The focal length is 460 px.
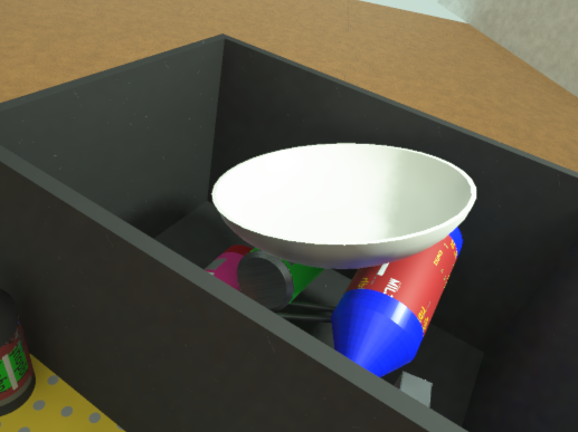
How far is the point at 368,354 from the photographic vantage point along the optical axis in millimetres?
317

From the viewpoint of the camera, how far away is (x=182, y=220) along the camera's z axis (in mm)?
579

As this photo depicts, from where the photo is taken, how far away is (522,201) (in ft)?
1.368

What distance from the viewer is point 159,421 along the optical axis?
32.0 cm

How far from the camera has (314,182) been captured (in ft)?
1.442

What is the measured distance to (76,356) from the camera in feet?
1.128

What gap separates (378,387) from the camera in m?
0.194

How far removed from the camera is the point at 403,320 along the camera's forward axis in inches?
12.73

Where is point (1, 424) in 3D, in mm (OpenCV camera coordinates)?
(-229, 167, 349)

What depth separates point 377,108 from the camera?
1.451 feet
